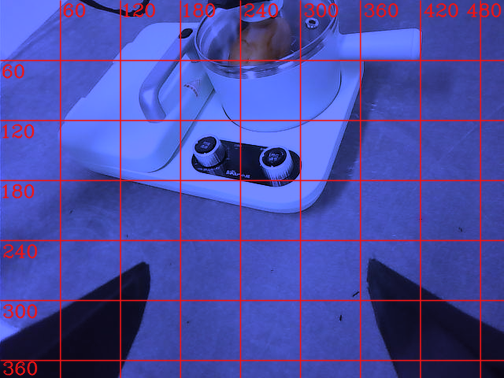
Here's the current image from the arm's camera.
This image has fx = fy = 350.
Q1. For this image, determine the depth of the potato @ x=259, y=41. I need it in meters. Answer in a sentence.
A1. The distance from the camera to the potato @ x=259, y=41 is 0.377 m.

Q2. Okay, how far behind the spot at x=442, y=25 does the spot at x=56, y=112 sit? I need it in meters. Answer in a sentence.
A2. The spot at x=56, y=112 is farther from the camera than the spot at x=442, y=25 by 0.124 m.

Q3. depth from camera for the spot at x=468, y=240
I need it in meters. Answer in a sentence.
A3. In this image, the depth of the spot at x=468, y=240 is roughly 0.344 m.

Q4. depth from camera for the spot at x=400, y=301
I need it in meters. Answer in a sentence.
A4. The spot at x=400, y=301 appears at a camera distance of 0.097 m.

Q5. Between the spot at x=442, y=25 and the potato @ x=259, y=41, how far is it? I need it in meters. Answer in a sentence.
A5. The Euclidean distance from the potato @ x=259, y=41 to the spot at x=442, y=25 measures 0.318 m.

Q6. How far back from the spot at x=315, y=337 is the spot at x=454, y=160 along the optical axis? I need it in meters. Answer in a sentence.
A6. Relative to the camera, the spot at x=454, y=160 is deeper than the spot at x=315, y=337 by 0.067 m.

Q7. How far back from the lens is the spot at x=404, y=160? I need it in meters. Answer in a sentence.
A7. The camera depth at the spot at x=404, y=160 is 0.411 m.

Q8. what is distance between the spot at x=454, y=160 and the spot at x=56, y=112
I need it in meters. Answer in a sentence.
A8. The spot at x=454, y=160 and the spot at x=56, y=112 are 0.644 m apart.

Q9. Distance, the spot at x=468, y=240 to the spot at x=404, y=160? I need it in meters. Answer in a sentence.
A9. Going straight from the spot at x=468, y=240 to the spot at x=404, y=160 covers 0.111 m.

